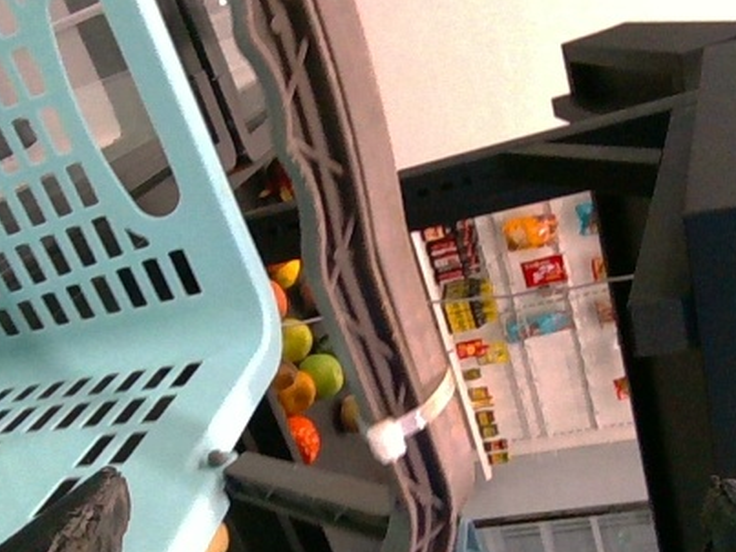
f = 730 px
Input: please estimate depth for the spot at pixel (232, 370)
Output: It's about 32.6cm away.
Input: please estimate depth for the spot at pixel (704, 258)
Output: It's about 33.5cm away.
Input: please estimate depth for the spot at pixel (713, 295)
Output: It's about 33.9cm away.
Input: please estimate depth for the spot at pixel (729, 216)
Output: It's about 32.5cm away.
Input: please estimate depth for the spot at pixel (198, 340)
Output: It's about 35.9cm away.
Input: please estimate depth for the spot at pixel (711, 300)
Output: It's about 34.1cm away.
